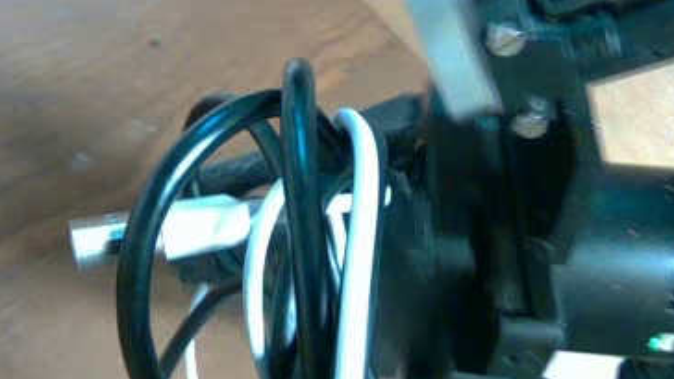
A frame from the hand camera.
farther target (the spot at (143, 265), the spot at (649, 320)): spot at (649, 320)
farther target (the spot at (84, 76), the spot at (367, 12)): spot at (367, 12)
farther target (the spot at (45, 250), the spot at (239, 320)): spot at (239, 320)
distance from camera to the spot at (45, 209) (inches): 14.6
